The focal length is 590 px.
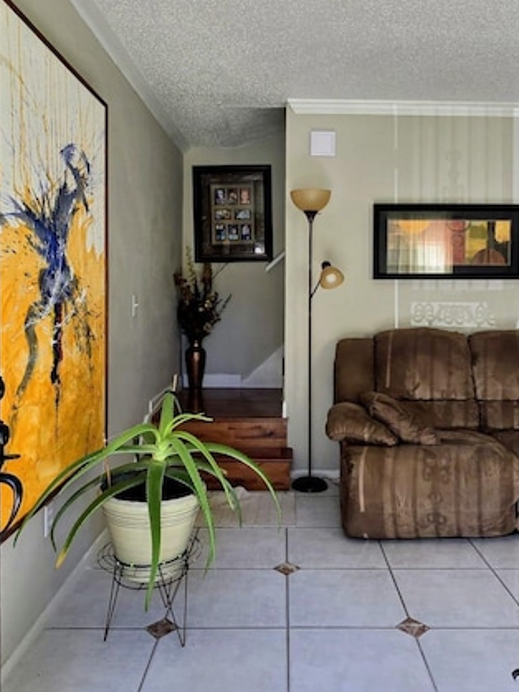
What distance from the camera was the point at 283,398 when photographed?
4.41m

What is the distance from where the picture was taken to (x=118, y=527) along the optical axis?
215 cm

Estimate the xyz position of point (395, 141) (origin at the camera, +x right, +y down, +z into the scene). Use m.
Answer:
(0.94, -1.40, 3.91)

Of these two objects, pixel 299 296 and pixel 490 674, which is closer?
pixel 490 674

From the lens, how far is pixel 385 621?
7.53ft

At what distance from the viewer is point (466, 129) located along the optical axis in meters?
3.87

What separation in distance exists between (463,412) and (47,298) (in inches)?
100

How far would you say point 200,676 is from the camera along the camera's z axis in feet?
6.52

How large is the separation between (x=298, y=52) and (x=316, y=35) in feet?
0.75

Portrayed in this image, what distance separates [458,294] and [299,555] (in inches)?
83.2

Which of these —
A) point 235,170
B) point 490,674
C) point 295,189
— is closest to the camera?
point 490,674

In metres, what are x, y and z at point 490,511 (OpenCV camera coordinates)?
(1.19, 0.84, 3.01)

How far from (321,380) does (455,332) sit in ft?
3.15

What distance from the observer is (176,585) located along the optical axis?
257 cm

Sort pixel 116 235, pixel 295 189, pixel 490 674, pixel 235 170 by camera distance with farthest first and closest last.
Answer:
1. pixel 235 170
2. pixel 295 189
3. pixel 116 235
4. pixel 490 674

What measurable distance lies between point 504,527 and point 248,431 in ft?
5.63

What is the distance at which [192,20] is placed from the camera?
265 cm

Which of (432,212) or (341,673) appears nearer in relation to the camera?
(341,673)

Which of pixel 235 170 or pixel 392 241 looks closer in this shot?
pixel 392 241

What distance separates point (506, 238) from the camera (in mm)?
3930

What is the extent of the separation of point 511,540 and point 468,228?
2021 mm

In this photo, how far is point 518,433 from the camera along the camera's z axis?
10.9 feet

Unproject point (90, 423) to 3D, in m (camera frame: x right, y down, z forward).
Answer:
(-0.72, 0.33, 2.59)
